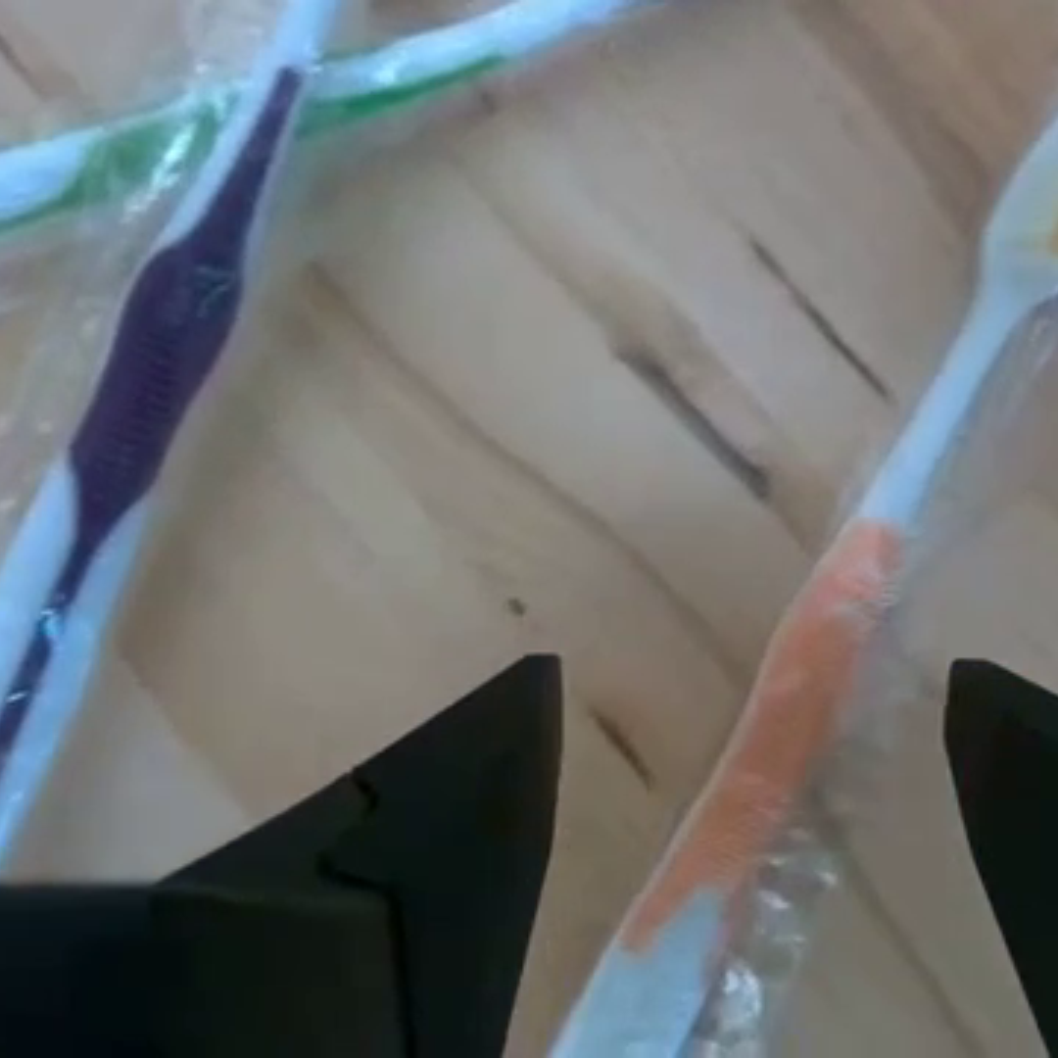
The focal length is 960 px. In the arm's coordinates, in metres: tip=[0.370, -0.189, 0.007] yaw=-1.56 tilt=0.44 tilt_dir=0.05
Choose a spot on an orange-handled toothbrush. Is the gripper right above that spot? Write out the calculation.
Orange-handled toothbrush: pixel (959, 415)
Where the gripper would land: (749, 685)
Offset right in the picture ~ 0.027 m
Offset up in the picture ~ 0.035 m
Picture right, in the arm's axes = (cos(yaw), sin(yaw)) = (cos(-1.56), sin(-1.56)) = (0.011, -1.000)
Picture up, in the arm's axes = (-sin(yaw), cos(yaw)) = (1.000, 0.011)
Move = offset right * picture right + offset up * picture up = 0.027 * (0.011, -1.000) + 0.035 * (1.000, 0.011) = (0.035, -0.027) m
Target = tip + move = (0.370, -0.189) + (0.035, -0.027) = (0.405, -0.216) m
Distance to move = sqrt(0.035**2 + (-0.027)**2) = 0.044 m
Lined up (within 0.02 m)? 0.044 >= 0.02, so no
